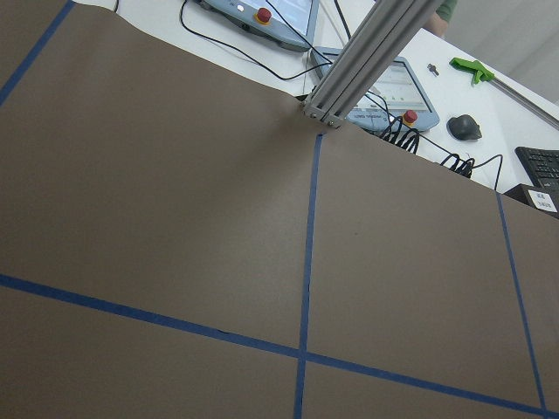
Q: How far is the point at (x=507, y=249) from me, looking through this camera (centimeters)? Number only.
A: 72
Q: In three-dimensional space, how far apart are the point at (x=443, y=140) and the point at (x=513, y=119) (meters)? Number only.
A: 0.39
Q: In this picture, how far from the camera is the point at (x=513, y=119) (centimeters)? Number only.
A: 122
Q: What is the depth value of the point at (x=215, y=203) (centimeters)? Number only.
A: 51
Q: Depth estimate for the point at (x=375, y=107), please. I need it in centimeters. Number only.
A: 88
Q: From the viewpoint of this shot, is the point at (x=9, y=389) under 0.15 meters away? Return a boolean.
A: false
